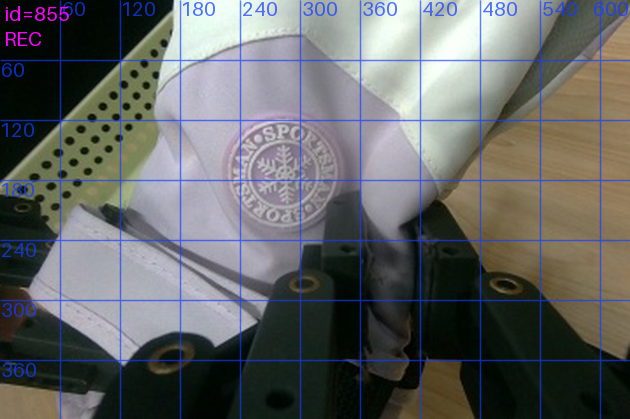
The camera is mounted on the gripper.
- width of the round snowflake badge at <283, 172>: 2.6 cm
